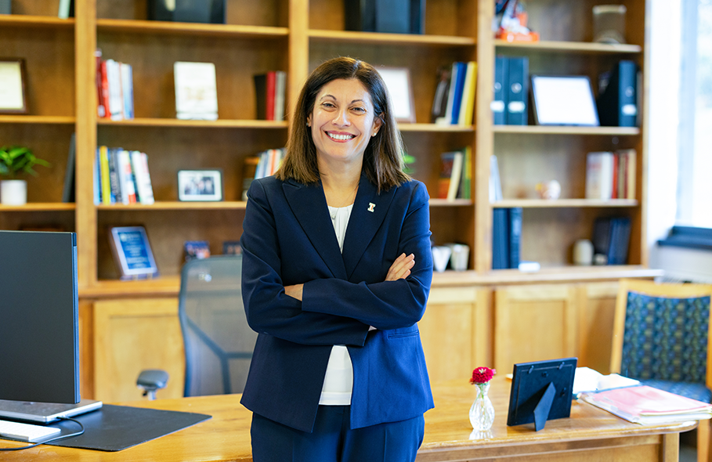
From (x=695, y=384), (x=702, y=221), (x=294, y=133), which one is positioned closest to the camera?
(x=294, y=133)

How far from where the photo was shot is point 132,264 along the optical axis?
3.27 meters

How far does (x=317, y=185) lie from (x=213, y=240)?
2.10m

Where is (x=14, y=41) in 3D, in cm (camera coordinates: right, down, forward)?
(-173, -96, 323)

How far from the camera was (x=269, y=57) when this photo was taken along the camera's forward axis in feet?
11.6

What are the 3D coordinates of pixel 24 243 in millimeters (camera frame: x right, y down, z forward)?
(-687, 25, 1319)

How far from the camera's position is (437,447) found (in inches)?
60.3

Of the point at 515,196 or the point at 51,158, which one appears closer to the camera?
the point at 51,158

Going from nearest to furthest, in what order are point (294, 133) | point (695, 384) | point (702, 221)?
point (294, 133) → point (695, 384) → point (702, 221)

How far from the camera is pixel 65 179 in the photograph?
3.16 meters

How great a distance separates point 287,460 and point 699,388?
2.25 meters

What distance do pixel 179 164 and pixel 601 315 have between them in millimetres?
2494

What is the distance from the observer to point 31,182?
331 cm

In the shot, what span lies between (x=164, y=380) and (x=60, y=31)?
6.80ft

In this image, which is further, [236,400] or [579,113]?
[579,113]

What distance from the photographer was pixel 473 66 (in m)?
3.46

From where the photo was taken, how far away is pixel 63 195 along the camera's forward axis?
3.22 meters

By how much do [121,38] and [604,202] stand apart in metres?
2.82

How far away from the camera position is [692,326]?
3039mm

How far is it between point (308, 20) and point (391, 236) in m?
2.29

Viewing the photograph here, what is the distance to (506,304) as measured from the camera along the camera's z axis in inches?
136

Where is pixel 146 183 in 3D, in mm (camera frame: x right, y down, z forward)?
(-1053, -239, 3205)

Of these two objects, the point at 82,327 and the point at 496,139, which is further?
the point at 496,139
